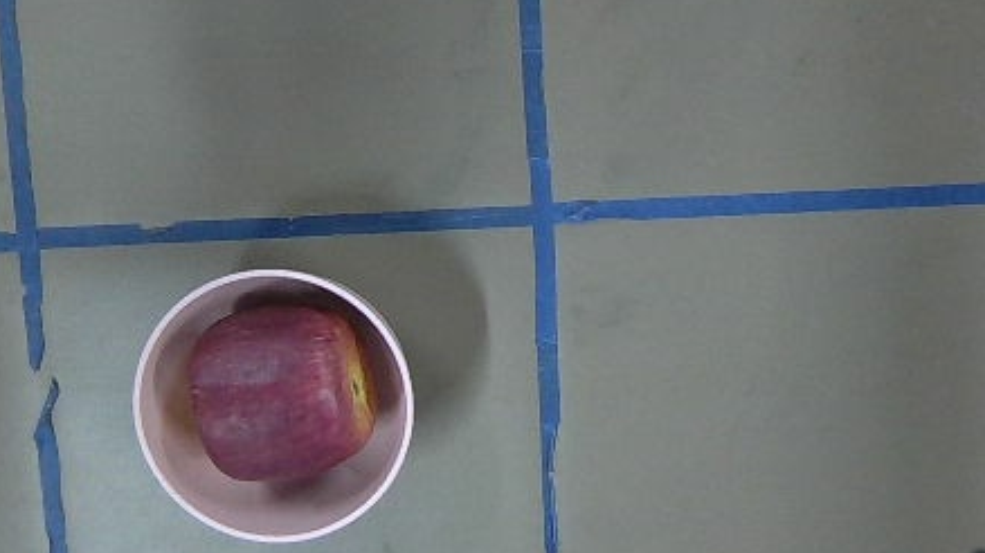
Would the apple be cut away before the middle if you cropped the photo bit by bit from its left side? yes
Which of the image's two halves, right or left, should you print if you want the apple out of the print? right
